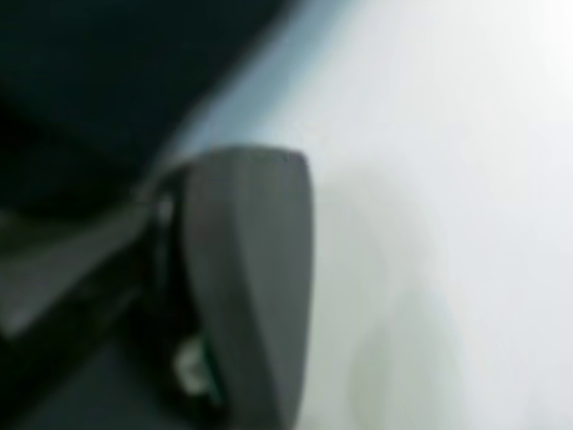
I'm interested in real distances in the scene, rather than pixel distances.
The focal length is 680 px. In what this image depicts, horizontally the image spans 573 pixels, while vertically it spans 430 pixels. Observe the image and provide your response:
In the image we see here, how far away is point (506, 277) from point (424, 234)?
0.024 metres

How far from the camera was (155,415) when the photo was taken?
8.7 centimetres

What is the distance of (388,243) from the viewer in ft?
0.582

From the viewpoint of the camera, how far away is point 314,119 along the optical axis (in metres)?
0.197

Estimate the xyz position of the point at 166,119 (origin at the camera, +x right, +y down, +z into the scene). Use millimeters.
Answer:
(-32, -27, 210)

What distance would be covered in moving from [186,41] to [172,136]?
27mm

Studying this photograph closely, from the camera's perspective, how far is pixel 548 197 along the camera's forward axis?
6.39 inches

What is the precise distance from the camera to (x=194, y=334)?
0.294ft

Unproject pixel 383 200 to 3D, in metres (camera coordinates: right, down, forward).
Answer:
(0.026, -0.004, 0.182)

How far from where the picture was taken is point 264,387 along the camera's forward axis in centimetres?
9.0

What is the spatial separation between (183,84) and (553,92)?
10.4 centimetres

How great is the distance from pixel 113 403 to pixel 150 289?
0.045 ft

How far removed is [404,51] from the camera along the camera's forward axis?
0.191 meters

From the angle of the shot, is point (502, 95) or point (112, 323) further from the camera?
point (502, 95)

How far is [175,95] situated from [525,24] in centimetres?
10.0

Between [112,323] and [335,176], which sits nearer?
[112,323]

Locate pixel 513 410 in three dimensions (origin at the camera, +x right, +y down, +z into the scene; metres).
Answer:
(0.053, 0.046, 0.152)

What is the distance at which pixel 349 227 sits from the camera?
183mm

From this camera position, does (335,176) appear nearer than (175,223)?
No

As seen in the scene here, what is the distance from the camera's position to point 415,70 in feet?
0.618

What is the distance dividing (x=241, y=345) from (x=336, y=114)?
0.117 m
